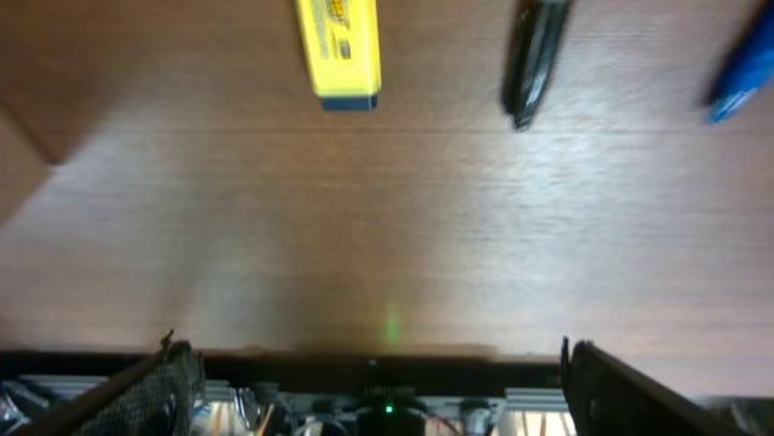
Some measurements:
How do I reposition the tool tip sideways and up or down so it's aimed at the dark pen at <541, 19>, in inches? right: 2.0 inches, up: 3.0 inches
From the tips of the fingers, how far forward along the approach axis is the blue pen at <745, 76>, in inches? 3.0 inches
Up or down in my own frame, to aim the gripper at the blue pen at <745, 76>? up
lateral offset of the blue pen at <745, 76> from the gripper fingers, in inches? right: 5.0 inches
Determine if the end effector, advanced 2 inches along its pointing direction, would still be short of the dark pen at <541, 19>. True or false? true
